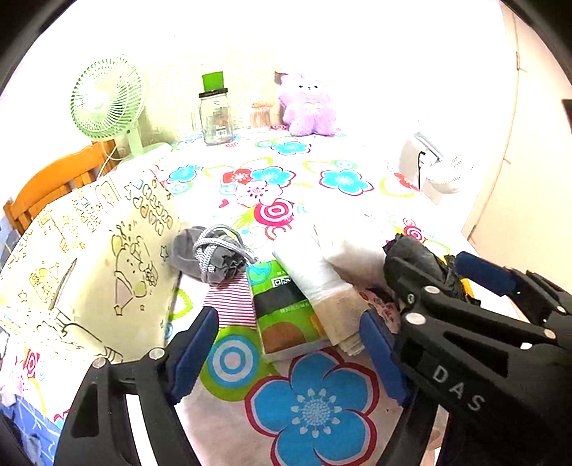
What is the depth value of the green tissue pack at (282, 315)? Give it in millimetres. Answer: 135 millimetres.
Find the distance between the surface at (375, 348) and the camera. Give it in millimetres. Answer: 87 millimetres.
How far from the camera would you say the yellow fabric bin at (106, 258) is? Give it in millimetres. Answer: 88 millimetres.
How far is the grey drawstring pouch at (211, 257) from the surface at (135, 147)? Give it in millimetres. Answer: 525 millimetres.
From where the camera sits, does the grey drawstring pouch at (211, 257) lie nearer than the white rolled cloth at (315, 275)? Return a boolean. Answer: False
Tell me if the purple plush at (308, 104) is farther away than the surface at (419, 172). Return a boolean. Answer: False
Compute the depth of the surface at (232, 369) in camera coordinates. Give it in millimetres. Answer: 132 millimetres.
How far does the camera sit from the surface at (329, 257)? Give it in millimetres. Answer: 138 millimetres.
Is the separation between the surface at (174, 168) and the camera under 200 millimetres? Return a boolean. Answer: False
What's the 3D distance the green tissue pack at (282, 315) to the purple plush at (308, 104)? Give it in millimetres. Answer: 510 millimetres.
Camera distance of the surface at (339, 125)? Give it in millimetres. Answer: 622 millimetres.
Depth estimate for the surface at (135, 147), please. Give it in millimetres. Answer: 435 millimetres.
